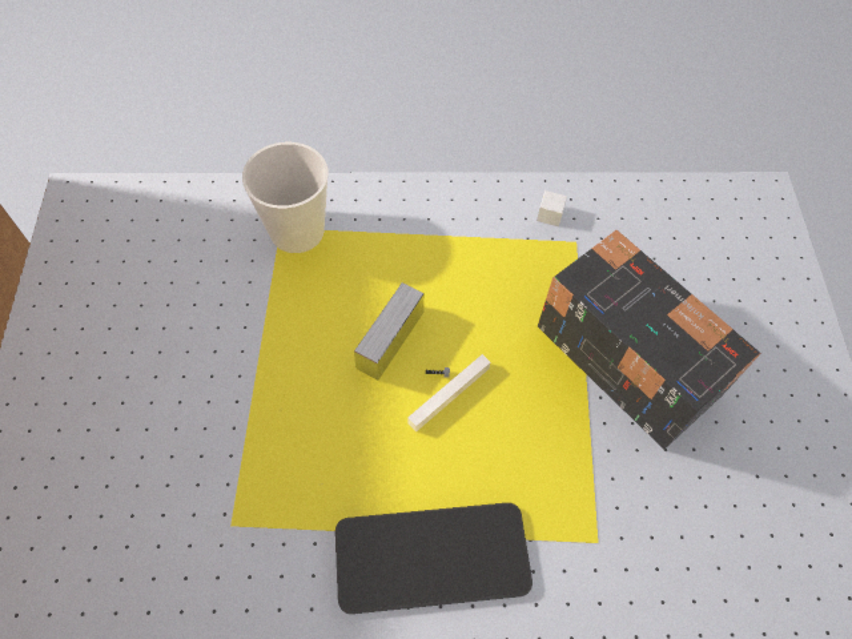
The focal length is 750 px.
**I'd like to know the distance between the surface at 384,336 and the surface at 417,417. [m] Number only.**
0.08

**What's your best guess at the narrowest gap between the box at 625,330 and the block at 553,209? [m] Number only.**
0.08

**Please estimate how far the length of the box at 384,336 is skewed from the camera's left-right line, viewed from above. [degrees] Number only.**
60

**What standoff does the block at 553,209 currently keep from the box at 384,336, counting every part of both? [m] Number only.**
0.17

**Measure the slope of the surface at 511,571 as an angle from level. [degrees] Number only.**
0

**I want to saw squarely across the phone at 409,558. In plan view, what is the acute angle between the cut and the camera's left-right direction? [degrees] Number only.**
82

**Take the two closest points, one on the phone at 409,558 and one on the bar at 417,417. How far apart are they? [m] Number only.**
0.07

